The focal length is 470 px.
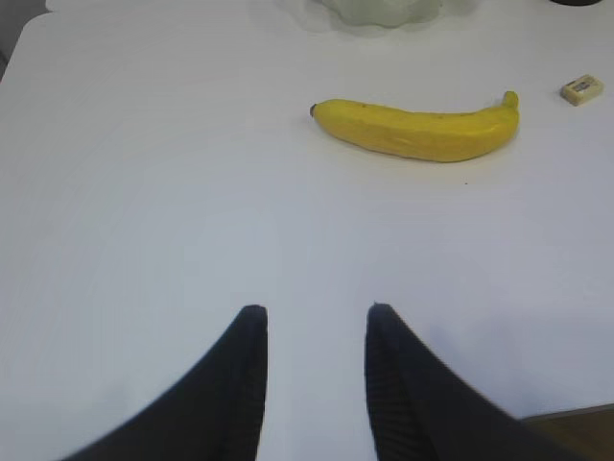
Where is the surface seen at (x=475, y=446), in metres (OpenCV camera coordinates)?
(0.022, 0.031, 0.063)

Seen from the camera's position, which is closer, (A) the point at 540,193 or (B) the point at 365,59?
(A) the point at 540,193

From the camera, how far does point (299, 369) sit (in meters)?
0.330

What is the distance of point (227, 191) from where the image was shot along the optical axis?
0.429m

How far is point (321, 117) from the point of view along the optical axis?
1.454ft

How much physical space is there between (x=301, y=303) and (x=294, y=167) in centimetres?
13.8

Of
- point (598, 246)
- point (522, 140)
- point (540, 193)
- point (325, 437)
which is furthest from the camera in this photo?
point (522, 140)

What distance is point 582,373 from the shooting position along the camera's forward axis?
0.315m

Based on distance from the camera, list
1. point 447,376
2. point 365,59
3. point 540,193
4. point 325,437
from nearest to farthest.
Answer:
point 447,376, point 325,437, point 540,193, point 365,59

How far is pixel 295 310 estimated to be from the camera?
0.356 meters

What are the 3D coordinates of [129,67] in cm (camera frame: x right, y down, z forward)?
(-20.4, -16.8, 54.5)

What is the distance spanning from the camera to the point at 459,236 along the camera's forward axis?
383 mm

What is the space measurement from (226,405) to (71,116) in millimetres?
507

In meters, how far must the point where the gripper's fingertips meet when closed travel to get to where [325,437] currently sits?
0.214

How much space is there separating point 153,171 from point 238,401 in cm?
39.8

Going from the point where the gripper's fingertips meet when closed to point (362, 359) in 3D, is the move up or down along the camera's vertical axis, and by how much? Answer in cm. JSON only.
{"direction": "down", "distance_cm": 7.0}

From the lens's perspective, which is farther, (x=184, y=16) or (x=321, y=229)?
(x=184, y=16)

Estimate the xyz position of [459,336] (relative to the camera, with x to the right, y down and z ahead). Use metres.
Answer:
(0.107, 0.086, 0.335)

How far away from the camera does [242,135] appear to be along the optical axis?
0.469 m

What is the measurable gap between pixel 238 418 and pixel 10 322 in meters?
0.364

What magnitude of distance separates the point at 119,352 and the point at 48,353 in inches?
2.12

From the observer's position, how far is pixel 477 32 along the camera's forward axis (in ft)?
1.758

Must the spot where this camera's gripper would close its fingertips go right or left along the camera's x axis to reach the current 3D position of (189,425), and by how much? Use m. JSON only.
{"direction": "left", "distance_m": 0.020}

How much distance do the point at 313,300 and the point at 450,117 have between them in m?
0.197

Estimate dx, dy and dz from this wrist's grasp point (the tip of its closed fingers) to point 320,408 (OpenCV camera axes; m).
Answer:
(0.006, 0.097, 0.193)

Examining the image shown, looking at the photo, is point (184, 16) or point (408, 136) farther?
point (184, 16)

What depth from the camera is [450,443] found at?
0.064m
